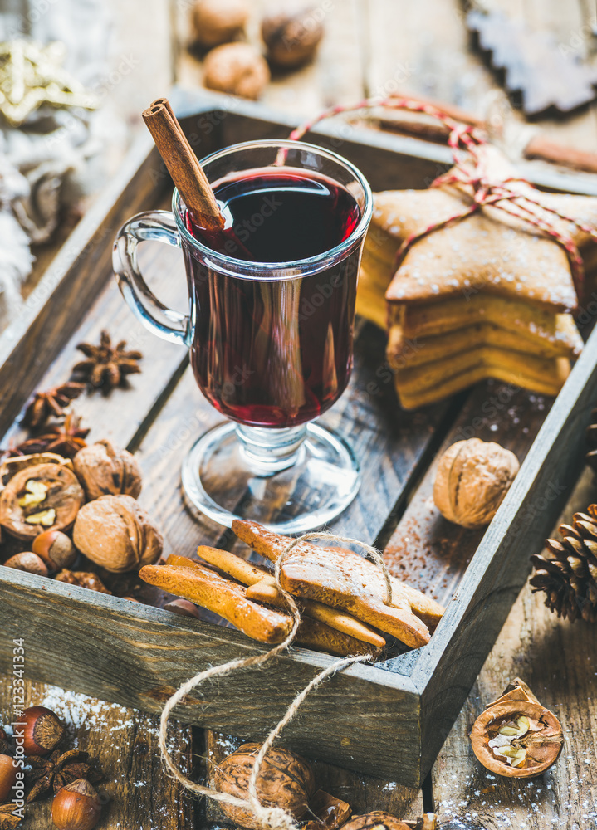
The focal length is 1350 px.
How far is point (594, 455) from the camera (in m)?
0.54
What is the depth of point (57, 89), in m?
0.69
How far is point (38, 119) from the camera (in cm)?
67.7
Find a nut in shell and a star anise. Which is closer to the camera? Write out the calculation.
Nut in shell: pixel (517, 735), depth ≈ 48.6 cm
Star anise: pixel (56, 439), depth ≈ 55.3 cm
Compare the depths: 48.6 < 55.3
Closer: nut in shell
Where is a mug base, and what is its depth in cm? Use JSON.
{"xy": [271, 488], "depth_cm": 55.8}
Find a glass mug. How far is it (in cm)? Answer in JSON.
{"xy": [266, 330], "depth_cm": 48.4}
